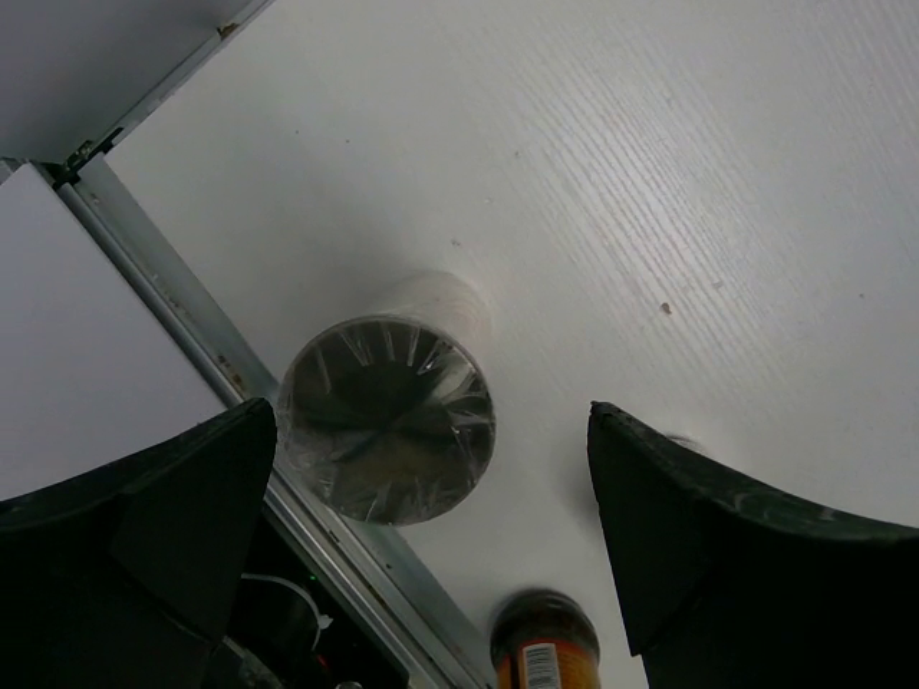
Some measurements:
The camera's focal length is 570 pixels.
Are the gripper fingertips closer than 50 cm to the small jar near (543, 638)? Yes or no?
Yes.
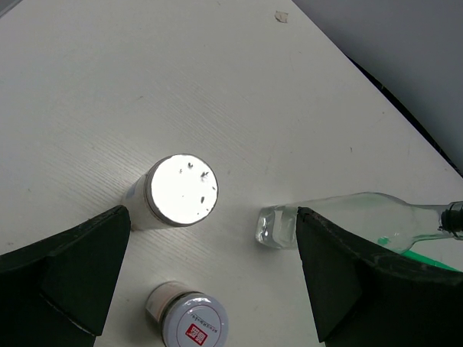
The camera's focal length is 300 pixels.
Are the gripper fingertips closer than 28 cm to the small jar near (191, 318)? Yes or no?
Yes.
